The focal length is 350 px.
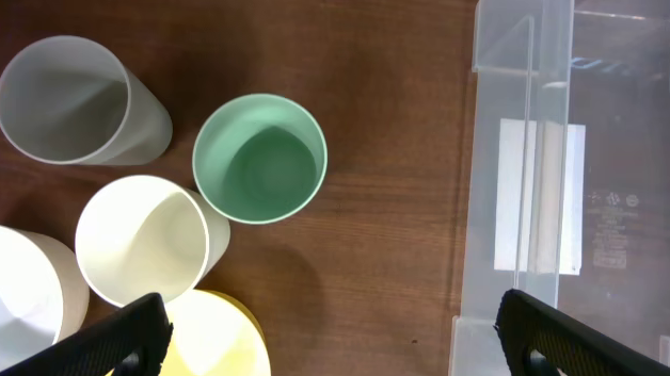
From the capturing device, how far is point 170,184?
202 mm

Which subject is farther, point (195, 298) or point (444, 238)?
point (444, 238)

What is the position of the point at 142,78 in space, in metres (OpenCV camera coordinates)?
(-0.162, -0.092, 0.290)

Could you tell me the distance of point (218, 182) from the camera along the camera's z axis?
227 millimetres

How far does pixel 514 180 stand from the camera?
0.288m

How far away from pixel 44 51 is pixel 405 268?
11.23 inches

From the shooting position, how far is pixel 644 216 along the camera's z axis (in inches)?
11.23

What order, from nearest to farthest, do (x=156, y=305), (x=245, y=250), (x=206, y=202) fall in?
(x=156, y=305) → (x=206, y=202) → (x=245, y=250)

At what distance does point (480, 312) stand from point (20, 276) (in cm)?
36.9

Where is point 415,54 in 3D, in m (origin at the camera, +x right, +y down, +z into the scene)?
(0.069, -0.114, 0.294)

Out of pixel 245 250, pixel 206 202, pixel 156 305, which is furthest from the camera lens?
pixel 245 250

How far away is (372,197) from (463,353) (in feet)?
0.477

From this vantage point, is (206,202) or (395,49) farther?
(395,49)

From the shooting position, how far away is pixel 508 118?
291 millimetres

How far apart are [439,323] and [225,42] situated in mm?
294

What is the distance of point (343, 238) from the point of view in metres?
0.283

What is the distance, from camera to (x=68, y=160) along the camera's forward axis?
0.722 ft

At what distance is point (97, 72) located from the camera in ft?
0.791

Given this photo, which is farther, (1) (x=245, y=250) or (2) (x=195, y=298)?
(1) (x=245, y=250)

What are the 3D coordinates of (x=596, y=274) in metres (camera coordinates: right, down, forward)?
(0.217, 0.072, 0.282)

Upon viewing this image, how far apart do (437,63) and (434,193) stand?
0.365ft

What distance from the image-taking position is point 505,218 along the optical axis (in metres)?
0.285

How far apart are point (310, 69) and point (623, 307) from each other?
32.6 centimetres
